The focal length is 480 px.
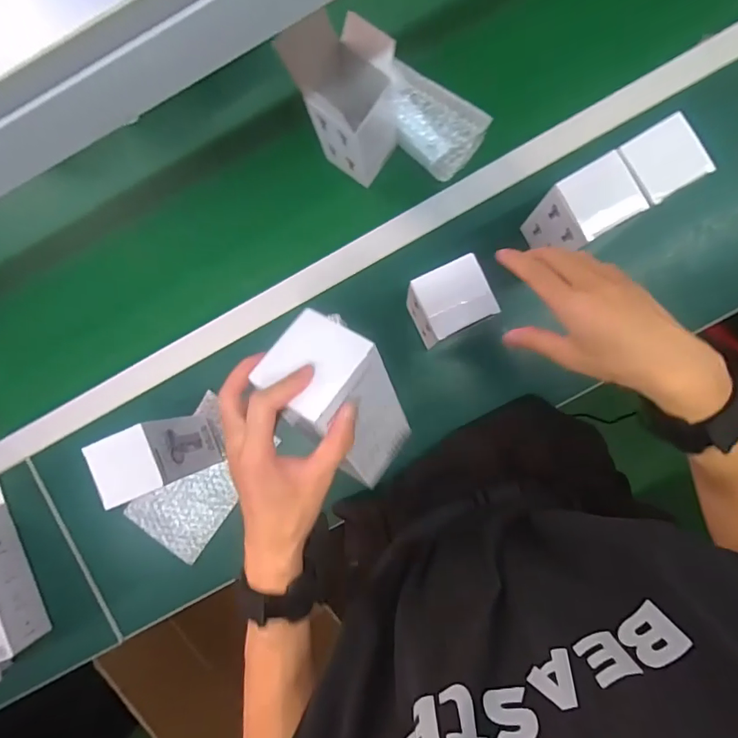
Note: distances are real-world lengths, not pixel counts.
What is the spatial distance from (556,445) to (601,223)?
0.241 metres

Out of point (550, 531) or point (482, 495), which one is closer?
point (550, 531)

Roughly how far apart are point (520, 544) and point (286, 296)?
0.470 m

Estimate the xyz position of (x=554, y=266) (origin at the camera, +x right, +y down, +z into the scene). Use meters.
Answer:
(0.146, -0.080, 0.371)

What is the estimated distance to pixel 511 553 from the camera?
1.110 feet

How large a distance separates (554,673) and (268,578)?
19.2 cm

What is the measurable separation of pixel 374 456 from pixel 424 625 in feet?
0.509

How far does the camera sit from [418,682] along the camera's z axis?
26.4 cm

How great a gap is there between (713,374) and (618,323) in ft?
0.228

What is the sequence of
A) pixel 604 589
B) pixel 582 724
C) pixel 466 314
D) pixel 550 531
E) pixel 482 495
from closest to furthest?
1. pixel 582 724
2. pixel 604 589
3. pixel 550 531
4. pixel 482 495
5. pixel 466 314

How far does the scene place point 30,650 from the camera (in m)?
0.717

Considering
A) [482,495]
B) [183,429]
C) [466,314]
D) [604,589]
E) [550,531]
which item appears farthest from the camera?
[183,429]

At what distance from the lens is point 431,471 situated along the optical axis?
1.754ft

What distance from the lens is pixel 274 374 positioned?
0.362 m

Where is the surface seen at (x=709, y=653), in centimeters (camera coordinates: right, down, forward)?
(15.7, 13.1, 21.6)

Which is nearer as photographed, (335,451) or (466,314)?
(335,451)

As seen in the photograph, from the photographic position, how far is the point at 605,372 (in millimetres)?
342

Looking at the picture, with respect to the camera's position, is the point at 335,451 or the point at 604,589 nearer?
the point at 604,589

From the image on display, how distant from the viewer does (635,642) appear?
0.244 meters

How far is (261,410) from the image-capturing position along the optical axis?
32.2 centimetres

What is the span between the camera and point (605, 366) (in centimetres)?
33.9

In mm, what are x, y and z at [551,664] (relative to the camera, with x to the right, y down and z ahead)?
(96, 155, 249)

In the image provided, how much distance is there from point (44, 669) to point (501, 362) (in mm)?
812
